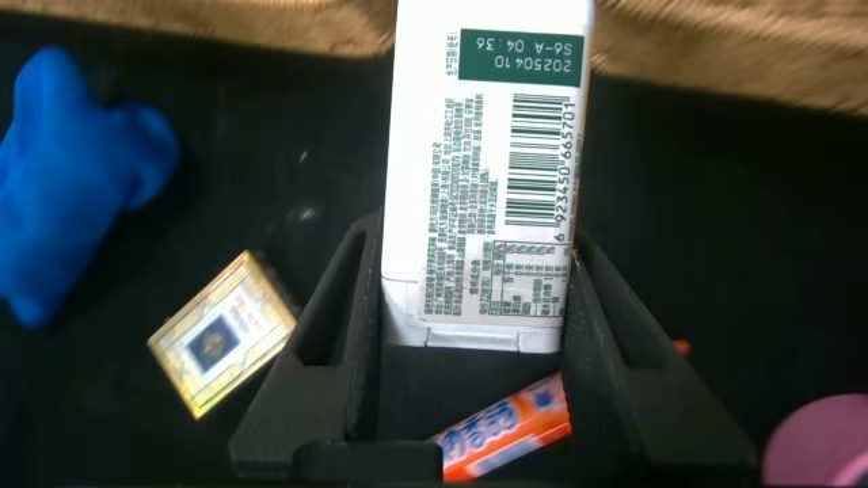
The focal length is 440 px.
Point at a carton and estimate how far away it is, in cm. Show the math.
Pixel: (488, 163)
Edge pixels: (388, 165), (575, 177)
Apparent size = √((575 − 388)² + (177 − 165)²) = 187 px
Actual size ≈ 4.7 cm
Distance = focal length × actual size ÷ apparent size = 440 × 4.7 ÷ 187 = 11.1 cm
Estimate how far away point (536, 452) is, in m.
0.24
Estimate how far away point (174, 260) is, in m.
0.30
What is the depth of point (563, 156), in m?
0.11
